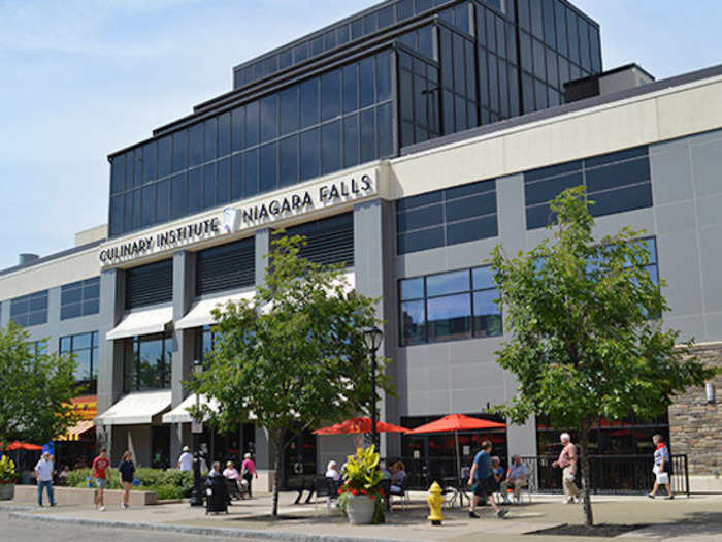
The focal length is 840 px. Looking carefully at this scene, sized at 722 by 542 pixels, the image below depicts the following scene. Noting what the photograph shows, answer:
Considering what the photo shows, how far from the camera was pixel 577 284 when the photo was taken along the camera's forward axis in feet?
54.7

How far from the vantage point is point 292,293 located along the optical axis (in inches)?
874

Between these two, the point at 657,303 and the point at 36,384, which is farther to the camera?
the point at 36,384

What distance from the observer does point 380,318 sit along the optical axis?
30.7m

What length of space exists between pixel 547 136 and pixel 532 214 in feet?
8.61

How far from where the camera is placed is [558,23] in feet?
143

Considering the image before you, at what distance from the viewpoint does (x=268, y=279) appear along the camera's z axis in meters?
22.9

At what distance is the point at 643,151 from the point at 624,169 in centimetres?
79

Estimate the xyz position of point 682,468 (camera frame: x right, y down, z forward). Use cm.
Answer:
(905, 555, 2364)

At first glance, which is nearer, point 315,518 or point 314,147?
point 315,518

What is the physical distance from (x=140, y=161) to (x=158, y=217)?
13.1ft

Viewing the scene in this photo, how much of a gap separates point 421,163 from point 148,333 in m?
18.3

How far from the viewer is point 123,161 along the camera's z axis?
4597 cm

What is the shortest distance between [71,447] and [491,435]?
27.6 m

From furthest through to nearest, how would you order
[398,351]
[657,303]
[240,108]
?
[240,108] → [398,351] → [657,303]

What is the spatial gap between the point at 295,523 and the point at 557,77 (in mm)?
29897

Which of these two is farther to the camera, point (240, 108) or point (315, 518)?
point (240, 108)

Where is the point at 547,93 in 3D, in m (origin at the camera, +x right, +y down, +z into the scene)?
(9.26, -8.82, 41.72)

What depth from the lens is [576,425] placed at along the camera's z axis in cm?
1711

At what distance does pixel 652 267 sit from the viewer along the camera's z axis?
25.3 metres

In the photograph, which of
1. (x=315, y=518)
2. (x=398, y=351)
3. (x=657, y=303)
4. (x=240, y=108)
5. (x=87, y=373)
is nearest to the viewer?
(x=657, y=303)

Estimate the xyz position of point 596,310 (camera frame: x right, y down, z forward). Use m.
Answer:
(4.74, 0.79, 16.89)

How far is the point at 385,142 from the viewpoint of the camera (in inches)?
1291
